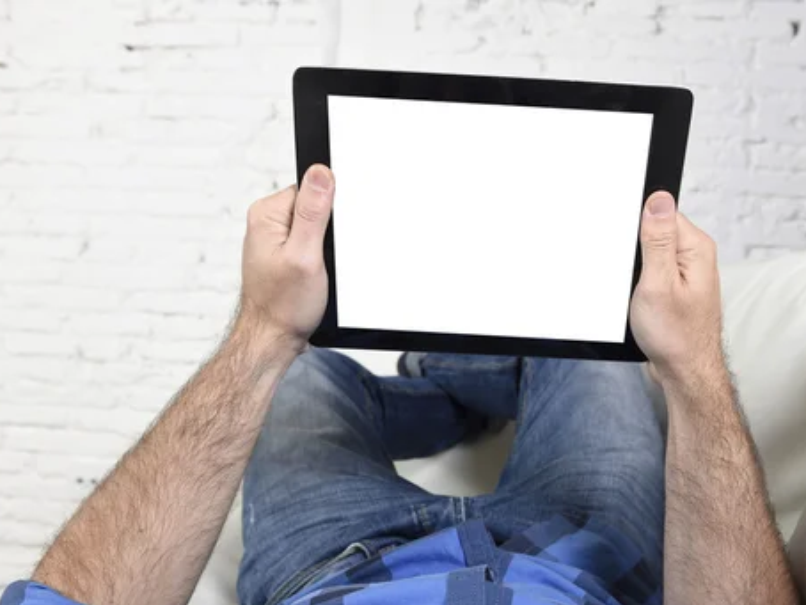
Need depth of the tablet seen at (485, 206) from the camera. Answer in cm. Its depth is about 104.4 cm.
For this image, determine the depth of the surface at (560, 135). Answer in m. It's about 1.015 m away.
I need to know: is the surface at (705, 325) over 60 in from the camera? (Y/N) N
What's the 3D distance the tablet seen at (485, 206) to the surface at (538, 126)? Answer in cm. Roughly 7.0 cm.
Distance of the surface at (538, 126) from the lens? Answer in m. It's about 1.011 m away.
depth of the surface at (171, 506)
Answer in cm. About 104.8 cm from the camera.
